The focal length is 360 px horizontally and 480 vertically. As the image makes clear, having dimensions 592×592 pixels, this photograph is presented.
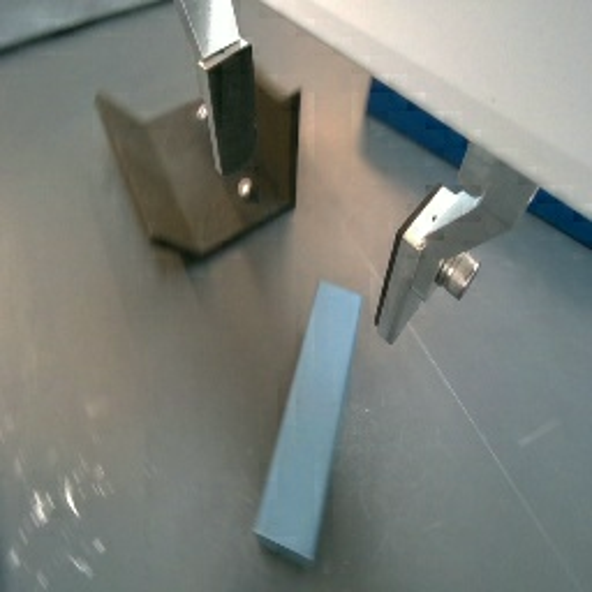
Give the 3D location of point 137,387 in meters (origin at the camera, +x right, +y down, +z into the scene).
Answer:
(-0.090, 0.041, 0.214)

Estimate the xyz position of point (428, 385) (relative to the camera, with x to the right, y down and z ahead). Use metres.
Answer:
(0.085, 0.041, 0.219)

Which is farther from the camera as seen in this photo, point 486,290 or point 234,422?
point 486,290

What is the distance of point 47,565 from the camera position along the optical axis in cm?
17.6

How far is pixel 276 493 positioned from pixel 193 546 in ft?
0.195

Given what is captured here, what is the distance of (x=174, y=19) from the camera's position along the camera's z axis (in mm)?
376

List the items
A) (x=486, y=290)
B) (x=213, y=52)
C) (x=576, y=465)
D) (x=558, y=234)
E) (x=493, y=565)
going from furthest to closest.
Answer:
(x=558, y=234), (x=486, y=290), (x=576, y=465), (x=493, y=565), (x=213, y=52)

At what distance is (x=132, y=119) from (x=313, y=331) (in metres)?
0.209

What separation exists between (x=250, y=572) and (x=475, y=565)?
113 millimetres

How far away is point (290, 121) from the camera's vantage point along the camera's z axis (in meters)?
0.223

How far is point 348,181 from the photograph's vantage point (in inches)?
11.31

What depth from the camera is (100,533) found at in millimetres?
182

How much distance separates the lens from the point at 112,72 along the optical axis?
33.7 centimetres

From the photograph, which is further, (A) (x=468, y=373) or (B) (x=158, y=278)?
(B) (x=158, y=278)

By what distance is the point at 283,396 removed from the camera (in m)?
0.214

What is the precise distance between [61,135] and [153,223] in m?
0.152

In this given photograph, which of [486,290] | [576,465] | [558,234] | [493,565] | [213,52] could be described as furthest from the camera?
[558,234]

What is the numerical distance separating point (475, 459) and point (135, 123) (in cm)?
29.6

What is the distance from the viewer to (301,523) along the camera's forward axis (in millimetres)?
150

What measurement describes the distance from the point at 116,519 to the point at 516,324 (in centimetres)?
25.6

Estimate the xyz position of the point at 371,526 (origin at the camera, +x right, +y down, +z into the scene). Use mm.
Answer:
(43, 90, 187)

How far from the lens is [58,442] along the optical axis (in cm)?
20.0

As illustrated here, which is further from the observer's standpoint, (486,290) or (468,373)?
(486,290)
